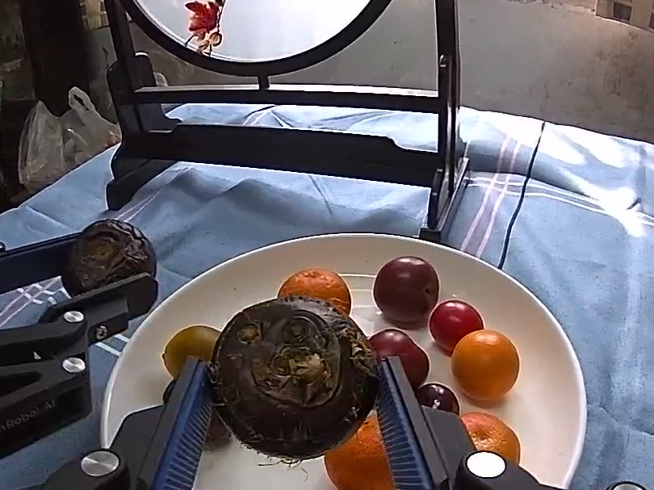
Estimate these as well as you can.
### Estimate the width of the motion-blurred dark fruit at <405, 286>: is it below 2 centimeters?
No

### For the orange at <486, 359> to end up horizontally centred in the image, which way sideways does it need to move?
Left

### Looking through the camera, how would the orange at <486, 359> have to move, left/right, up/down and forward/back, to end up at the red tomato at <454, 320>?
Left by 0.7 centimeters, up by 1.6 centimeters, forward by 3.4 centimeters

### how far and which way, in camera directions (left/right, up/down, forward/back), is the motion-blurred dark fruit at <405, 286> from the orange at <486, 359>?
Left by 3.2 centimeters, up by 3.4 centimeters, forward by 5.8 centimeters

